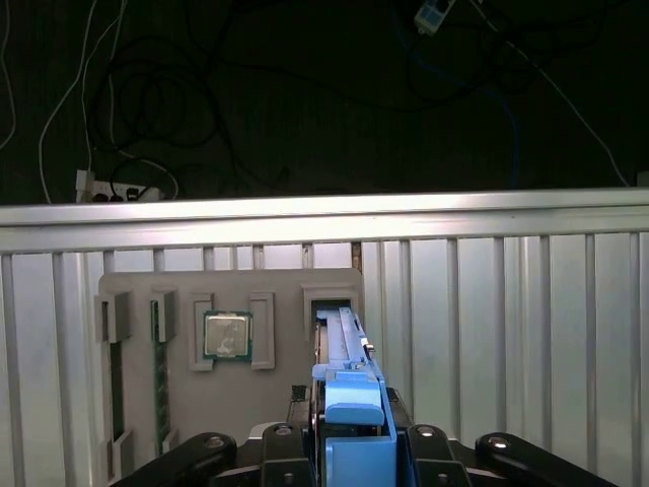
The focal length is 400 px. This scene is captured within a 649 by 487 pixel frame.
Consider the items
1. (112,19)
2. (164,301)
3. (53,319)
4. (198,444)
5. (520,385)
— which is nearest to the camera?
(198,444)

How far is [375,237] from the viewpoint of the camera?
33.1 centimetres

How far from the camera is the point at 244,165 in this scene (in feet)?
3.766

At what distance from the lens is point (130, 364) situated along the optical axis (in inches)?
12.37

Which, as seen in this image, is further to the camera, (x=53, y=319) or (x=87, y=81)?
(x=87, y=81)

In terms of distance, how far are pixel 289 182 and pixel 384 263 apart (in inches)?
33.87

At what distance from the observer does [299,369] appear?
32.0 centimetres

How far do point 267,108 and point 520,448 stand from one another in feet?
3.791

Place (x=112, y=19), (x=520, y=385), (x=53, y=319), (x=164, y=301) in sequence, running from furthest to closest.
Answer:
1. (x=112, y=19)
2. (x=520, y=385)
3. (x=53, y=319)
4. (x=164, y=301)

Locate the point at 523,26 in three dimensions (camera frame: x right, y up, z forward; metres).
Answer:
(0.585, 0.652, 1.165)

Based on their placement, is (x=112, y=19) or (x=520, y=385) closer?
(x=520, y=385)

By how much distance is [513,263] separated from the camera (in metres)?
0.336

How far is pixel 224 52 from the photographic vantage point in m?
1.134

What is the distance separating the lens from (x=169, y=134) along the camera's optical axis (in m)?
1.140

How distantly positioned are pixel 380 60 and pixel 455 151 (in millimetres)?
343

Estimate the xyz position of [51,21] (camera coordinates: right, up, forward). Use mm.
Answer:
(-775, 644, 1125)

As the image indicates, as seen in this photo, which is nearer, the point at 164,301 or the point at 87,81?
the point at 164,301

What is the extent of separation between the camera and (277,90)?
3.752 feet

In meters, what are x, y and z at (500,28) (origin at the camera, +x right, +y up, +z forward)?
(0.515, 0.644, 1.162)

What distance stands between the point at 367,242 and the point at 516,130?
1.062 meters

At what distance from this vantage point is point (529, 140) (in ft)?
3.880

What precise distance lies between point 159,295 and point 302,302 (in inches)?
4.22

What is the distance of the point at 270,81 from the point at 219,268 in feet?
3.142
